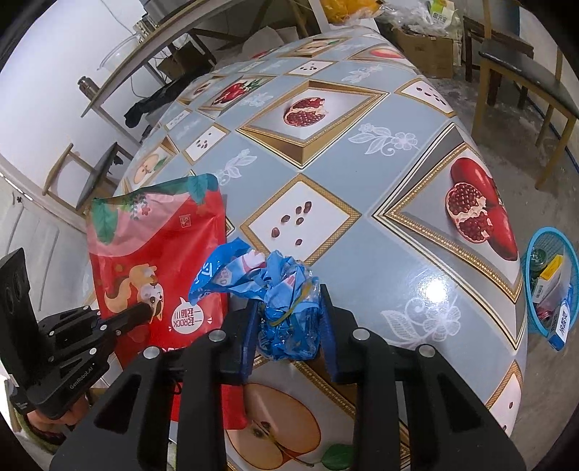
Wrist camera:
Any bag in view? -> yes
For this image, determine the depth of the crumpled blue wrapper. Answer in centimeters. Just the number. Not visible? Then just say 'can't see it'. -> 9.8
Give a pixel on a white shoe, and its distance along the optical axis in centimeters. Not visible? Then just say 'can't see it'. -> can't see it
